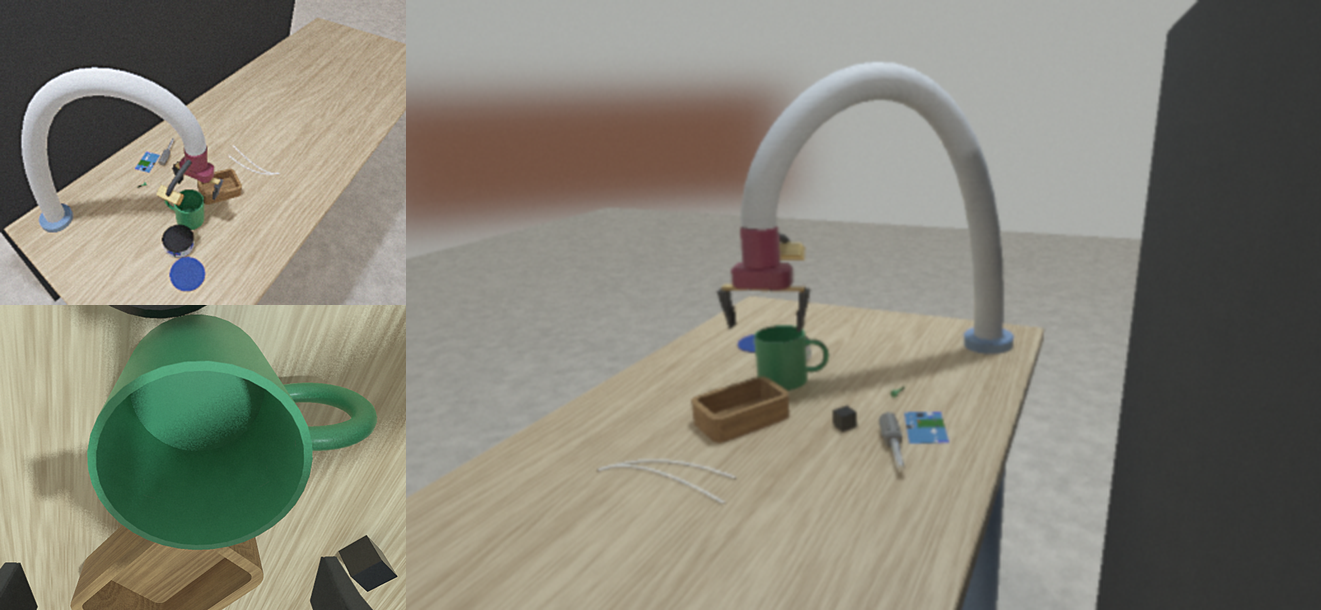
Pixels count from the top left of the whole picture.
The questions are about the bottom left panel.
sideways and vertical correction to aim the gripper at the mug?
Right by 1.7 centimetres; up by 0.7 centimetres
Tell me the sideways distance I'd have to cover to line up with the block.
Right by 13.1 centimetres
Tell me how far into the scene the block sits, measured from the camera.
Approximately 24.2 centimetres
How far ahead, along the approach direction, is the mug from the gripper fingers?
Approximately 10.0 centimetres
